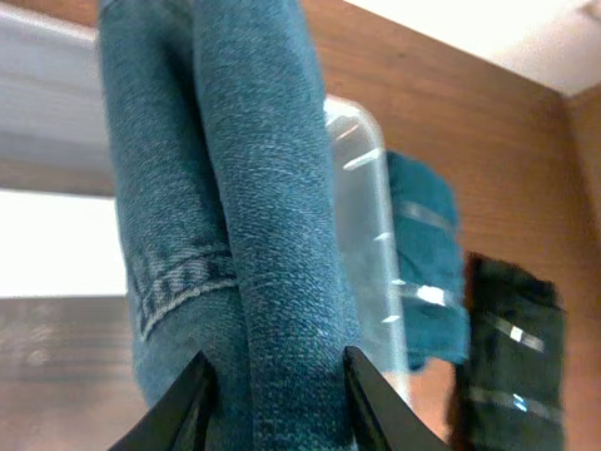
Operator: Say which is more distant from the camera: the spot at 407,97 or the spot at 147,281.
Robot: spot at 407,97
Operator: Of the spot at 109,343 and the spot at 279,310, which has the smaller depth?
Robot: spot at 279,310
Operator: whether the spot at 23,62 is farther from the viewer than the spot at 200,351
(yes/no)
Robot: yes
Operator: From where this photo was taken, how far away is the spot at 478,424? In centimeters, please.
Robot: 42.6
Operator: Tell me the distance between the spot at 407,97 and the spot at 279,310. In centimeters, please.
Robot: 48.9
